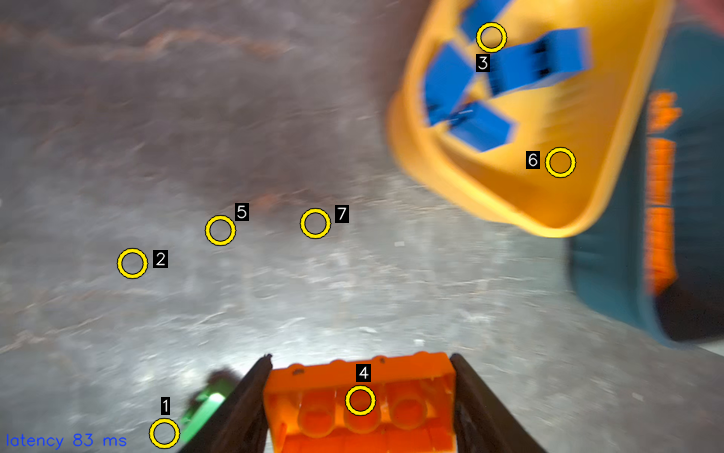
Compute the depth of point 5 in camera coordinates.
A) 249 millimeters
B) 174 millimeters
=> B) 174 millimeters
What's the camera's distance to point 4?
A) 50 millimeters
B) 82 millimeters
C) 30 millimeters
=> B) 82 millimeters
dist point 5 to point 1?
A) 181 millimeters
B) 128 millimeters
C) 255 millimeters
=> B) 128 millimeters
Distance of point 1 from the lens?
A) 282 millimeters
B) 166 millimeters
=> B) 166 millimeters
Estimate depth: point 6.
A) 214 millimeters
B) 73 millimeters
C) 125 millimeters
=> A) 214 millimeters
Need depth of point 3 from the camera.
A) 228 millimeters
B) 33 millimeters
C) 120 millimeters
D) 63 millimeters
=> A) 228 millimeters
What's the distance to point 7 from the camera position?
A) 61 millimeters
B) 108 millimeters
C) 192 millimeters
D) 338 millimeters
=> C) 192 millimeters
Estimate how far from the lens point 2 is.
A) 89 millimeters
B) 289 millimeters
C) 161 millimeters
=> C) 161 millimeters
